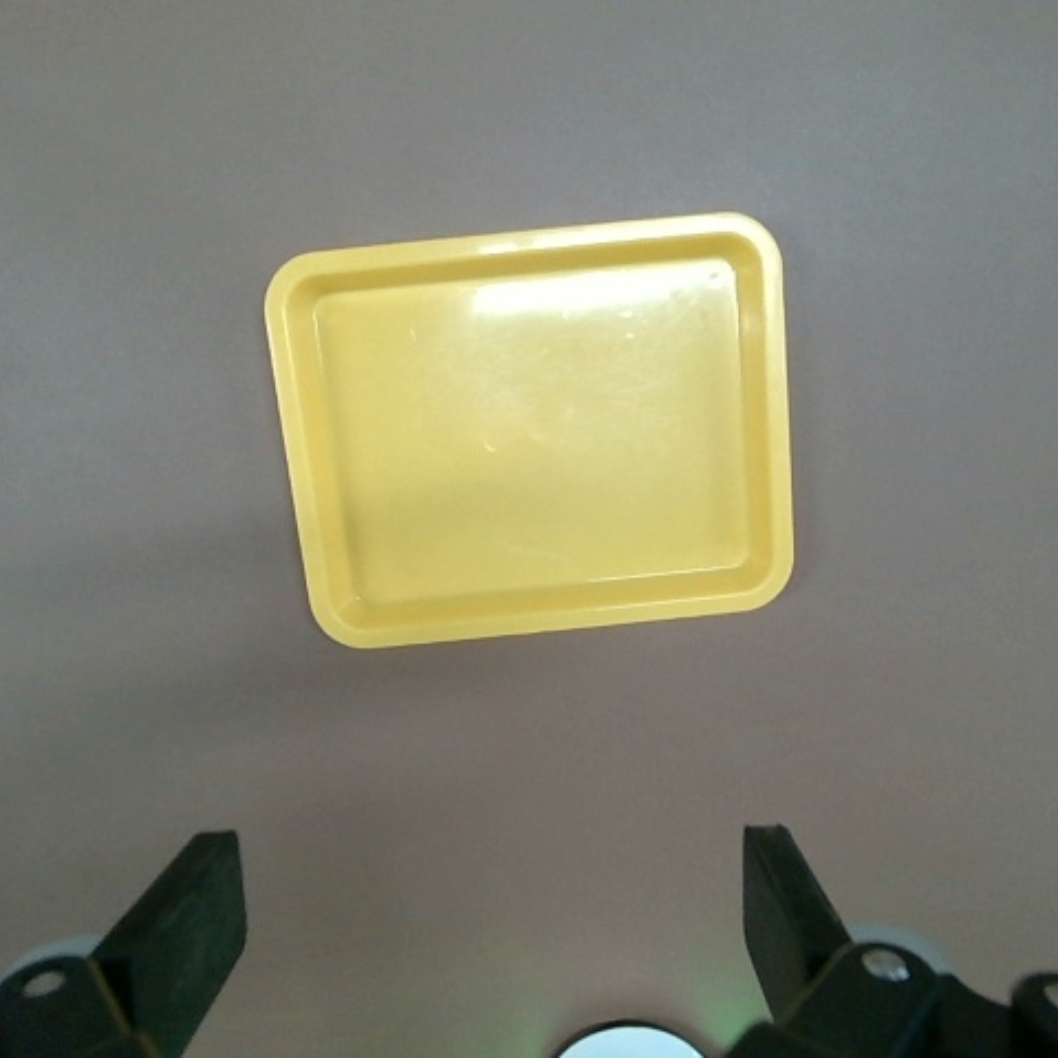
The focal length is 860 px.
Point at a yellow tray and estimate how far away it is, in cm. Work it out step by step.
Pixel: (536, 419)
Opposite edges: (287, 455), (785, 407)
Span in pixels = sqrt((785 - 287)^2 + (455 - 407)^2) = 500 px
True span: about 33.3 cm
Distance from the camera = focal length * true span / span in pixels = 860 * 33.3 / 500 = 57.3 cm
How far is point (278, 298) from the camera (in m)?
0.542
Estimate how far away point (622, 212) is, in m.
0.559
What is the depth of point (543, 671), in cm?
62.1
